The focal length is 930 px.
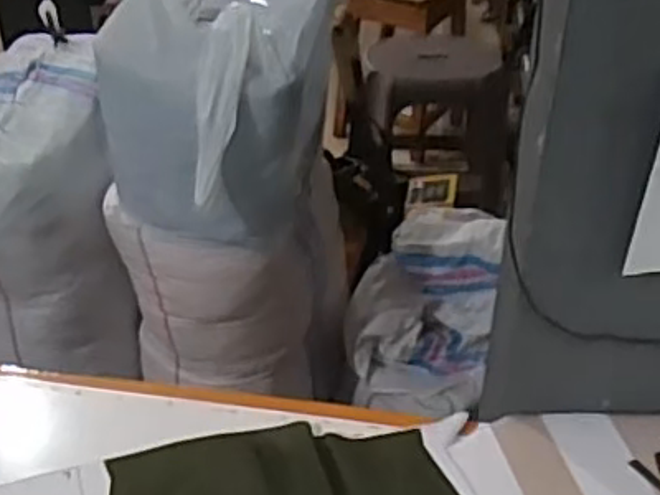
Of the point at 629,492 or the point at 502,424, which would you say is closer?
the point at 629,492

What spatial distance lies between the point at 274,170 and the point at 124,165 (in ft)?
0.773

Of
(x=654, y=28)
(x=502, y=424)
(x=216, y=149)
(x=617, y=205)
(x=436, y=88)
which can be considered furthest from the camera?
(x=436, y=88)

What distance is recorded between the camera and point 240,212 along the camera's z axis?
1.422 metres

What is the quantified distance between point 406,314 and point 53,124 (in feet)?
2.509

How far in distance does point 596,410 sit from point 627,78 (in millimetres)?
348

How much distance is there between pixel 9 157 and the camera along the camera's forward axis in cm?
143.6

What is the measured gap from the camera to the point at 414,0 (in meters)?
2.588

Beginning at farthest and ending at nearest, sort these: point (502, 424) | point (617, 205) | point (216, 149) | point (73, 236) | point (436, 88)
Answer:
point (436, 88)
point (73, 236)
point (216, 149)
point (502, 424)
point (617, 205)

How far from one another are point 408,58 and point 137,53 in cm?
114.7

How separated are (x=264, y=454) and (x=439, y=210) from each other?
1.106 m

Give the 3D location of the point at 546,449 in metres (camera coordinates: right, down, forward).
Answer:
(0.203, 0.190, 0.892)

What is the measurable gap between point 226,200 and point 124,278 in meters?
0.308

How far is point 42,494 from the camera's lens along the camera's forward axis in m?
0.870

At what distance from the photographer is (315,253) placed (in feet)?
5.439

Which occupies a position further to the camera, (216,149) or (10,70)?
(10,70)

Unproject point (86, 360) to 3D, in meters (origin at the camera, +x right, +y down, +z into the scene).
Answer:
(-0.429, 0.199, 1.612)

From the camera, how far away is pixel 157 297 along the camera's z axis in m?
1.533

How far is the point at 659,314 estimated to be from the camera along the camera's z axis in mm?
828

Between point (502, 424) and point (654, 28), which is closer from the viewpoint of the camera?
point (654, 28)

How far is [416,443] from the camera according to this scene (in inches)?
36.29

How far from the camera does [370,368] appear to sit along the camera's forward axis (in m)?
1.826

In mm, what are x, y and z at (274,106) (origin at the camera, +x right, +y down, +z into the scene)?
(-81, -204, 1349)
